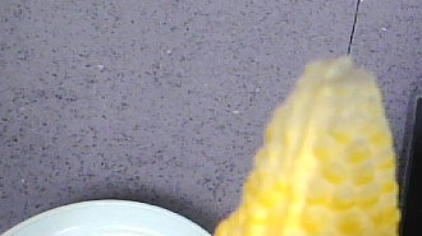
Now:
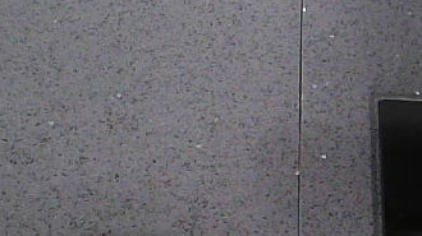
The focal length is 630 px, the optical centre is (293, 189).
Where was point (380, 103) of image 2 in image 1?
[419, 101]
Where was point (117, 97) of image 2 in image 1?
[166, 53]
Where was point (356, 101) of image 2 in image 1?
[396, 94]
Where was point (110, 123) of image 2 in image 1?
[156, 76]
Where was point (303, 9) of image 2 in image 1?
out of view
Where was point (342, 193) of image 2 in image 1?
hidden
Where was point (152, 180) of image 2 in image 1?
[186, 136]
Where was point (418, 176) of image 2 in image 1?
out of view
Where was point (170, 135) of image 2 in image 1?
[211, 97]
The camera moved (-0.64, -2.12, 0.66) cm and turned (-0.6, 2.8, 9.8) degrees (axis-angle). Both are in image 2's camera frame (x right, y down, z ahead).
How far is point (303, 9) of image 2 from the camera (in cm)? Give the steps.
In image 1: out of view, so can't triangulate
Depth ~ 51.3 cm
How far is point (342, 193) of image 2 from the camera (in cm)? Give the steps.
In image 1: hidden, so can't triangulate
Depth ~ 45.0 cm
